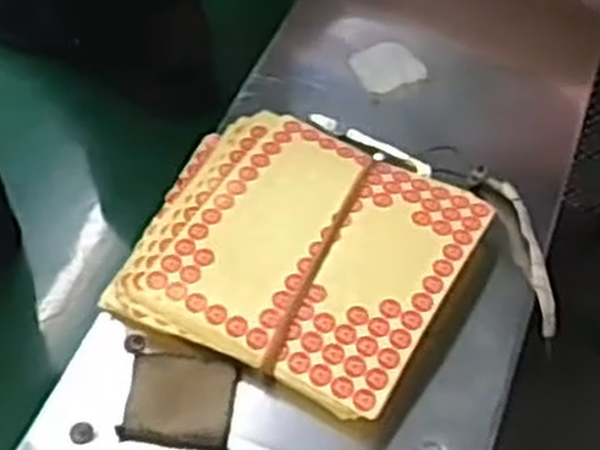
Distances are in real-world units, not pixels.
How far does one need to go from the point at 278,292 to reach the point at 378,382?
0.078 meters

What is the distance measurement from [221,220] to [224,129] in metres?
0.099

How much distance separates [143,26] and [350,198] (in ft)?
0.580

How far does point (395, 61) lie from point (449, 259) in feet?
0.641

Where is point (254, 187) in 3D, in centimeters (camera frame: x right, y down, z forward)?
(-2.9, -2.4, 60.2)

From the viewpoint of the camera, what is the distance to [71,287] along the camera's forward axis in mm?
747

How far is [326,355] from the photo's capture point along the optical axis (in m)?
0.538

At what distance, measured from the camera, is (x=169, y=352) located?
0.558m

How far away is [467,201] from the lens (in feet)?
1.989

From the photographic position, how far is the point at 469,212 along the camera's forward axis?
1.965ft

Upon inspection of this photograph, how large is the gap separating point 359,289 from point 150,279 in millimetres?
123

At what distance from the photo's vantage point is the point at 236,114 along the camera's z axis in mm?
693

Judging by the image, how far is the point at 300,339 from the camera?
54.3 centimetres

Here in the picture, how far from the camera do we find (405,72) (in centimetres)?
69.2

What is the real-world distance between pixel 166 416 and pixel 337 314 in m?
0.111

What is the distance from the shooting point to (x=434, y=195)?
611mm

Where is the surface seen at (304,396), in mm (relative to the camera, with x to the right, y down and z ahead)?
(3, 97, 541)

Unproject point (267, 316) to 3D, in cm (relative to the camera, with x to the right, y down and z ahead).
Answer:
(-1.9, 5.2, 54.9)
